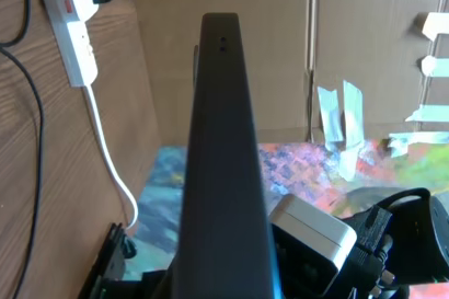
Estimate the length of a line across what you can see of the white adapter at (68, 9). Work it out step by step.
Actual span ~ 6.4 cm
Endpoints: (50, 16), (93, 2)
Span in pixels = sqrt((93 - 50)**2 + (16 - 2)**2) = 45 px
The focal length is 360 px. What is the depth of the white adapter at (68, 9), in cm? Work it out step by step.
Depth = focal length * actual span / span in pixels = 360 * 6.4 / 45 = 51.2 cm
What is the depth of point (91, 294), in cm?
54.6
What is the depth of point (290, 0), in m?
0.873
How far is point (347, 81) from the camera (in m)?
0.956
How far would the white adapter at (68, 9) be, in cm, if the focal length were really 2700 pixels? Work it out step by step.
Depth = focal length * actual span / span in pixels = 2700 * 6.4 / 45 = 384.0 cm
